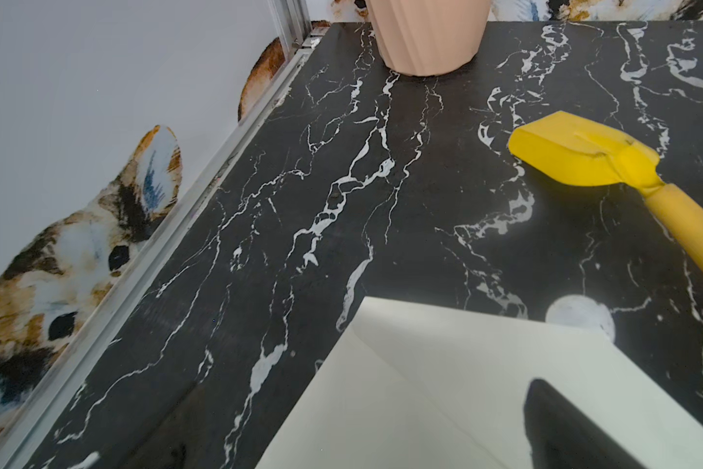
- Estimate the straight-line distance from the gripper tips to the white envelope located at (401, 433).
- 8.3 cm.
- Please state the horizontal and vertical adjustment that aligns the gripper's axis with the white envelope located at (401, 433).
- Right by 1.6 cm / down by 7.3 cm.
